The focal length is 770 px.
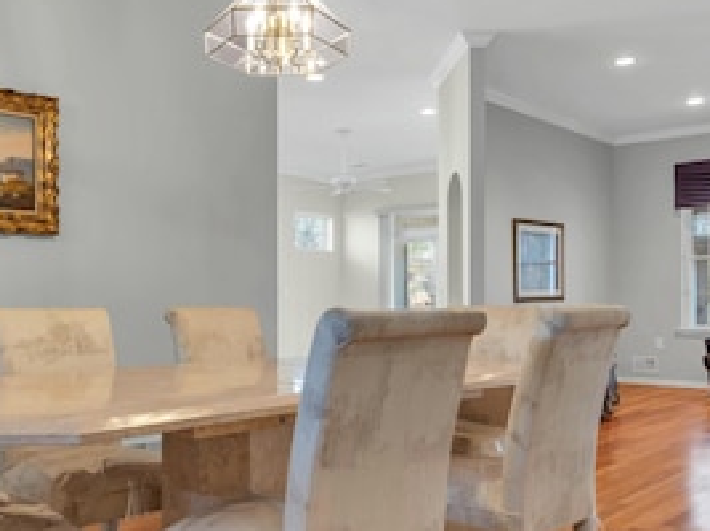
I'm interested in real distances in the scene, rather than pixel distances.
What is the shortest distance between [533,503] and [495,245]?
5262 millimetres

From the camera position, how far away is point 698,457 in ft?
15.4

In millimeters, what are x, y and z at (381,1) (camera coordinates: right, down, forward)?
(151, -1631, 4962)

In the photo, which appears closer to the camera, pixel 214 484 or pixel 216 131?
pixel 214 484

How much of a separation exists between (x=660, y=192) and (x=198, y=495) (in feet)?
25.4

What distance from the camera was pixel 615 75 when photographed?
21.8ft

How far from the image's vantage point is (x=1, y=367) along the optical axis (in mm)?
2380

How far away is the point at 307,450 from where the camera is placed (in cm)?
141

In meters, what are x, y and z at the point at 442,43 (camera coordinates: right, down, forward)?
(0.62, -1.58, 5.75)

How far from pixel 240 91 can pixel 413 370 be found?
2.79 m

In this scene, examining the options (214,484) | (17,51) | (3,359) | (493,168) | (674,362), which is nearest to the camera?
(214,484)

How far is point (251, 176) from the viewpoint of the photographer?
4005mm

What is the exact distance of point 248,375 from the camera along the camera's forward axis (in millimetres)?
2207

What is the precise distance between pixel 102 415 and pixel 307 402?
396 mm

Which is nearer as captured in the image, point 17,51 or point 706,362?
point 17,51

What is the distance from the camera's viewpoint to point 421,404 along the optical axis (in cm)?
156

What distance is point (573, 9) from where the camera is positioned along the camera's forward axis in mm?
5167

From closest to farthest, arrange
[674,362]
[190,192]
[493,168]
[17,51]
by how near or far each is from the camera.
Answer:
[17,51], [190,192], [493,168], [674,362]

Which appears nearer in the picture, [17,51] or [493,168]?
[17,51]

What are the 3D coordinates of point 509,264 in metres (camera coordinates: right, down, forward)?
(1.40, 0.01, 7.22)

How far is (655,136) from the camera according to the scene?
8682 mm

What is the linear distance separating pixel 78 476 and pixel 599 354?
1499mm

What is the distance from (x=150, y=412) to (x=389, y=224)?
31.0ft
